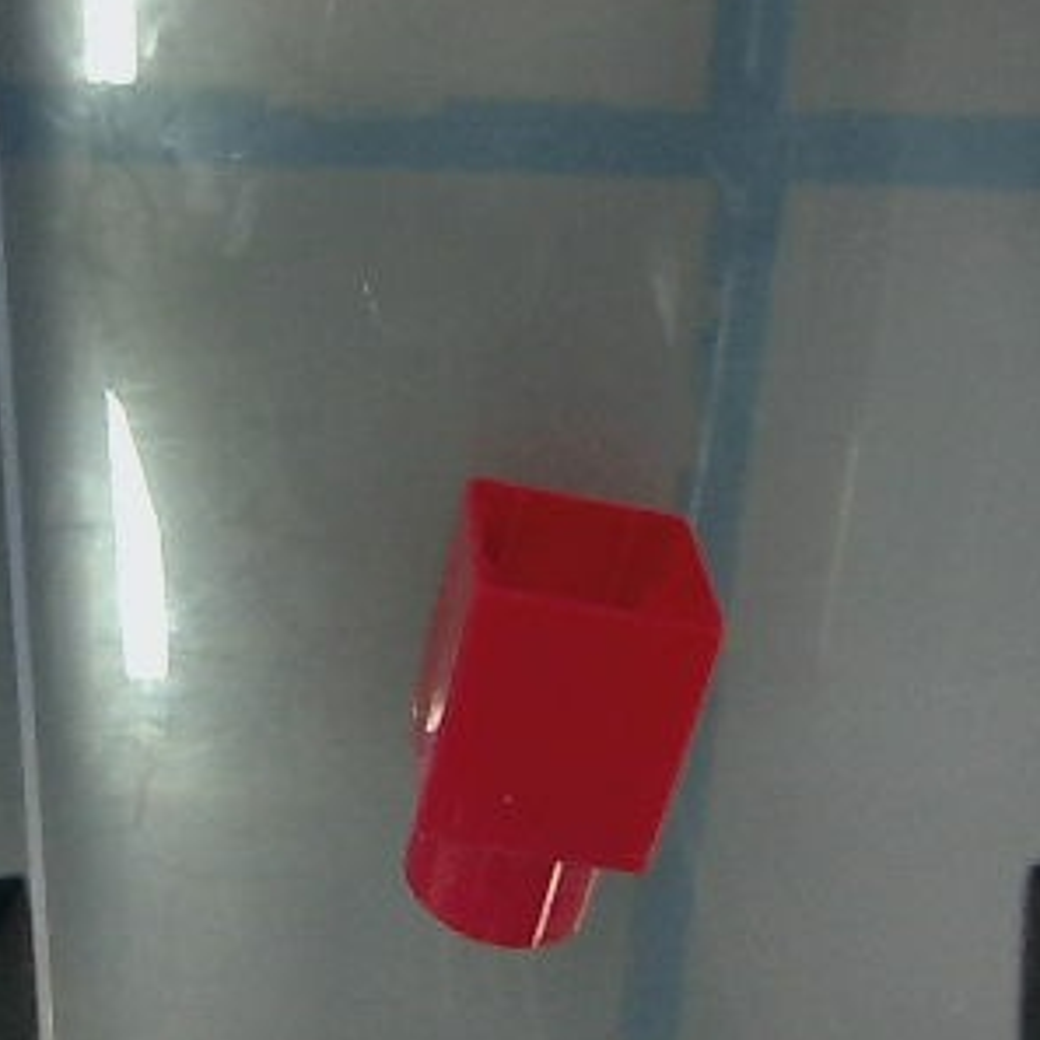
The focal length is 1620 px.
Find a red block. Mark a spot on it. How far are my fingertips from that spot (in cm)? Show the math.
Where the fingertips would meet: pixel (517, 907), depth ~ 16.0 cm
Red block: pixel (565, 705), depth ~ 19.6 cm
Ahead = object depth - fingertip depth = 19.6 - 16.0 = 3.6 cm
Right of the fingertips ~ 0.9 cm
Down from the fingertips ~ -1.2 cm
Straight-line distance = sqrt(ahead**2 + right**2 + down**2) = sqrt(3.6**2 + 0.9**2 + (-1.2)**2) = 3.9 cm
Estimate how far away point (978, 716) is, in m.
0.242
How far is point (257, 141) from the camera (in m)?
0.210
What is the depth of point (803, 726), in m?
0.242
